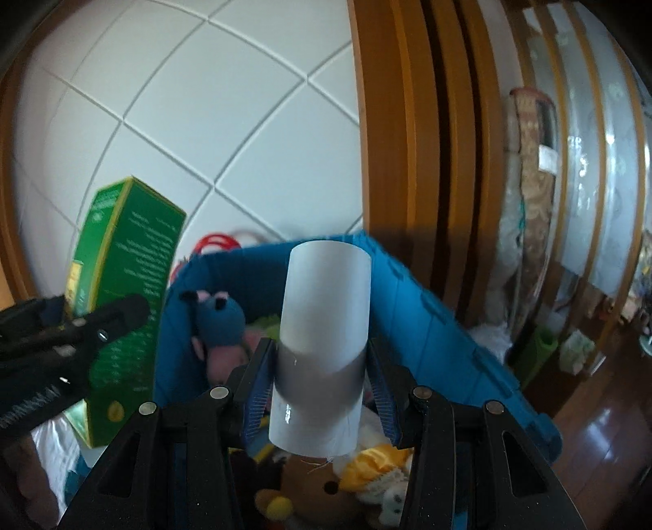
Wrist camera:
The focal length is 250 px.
| pixel 463,297 depth value (inches) | 34.8 |
| farther object (pixel 168,361 | pixel 374,221) | pixel 374,221 |
| camera-nearest of the blue plush mouse at pixel 220,318 and the white cylinder at pixel 326,326 | white cylinder |
| the open blue bin at pixel 428,326 depth (inches) | 12.1 |
| pixel 499,368 z-depth (inches) | 7.4 |
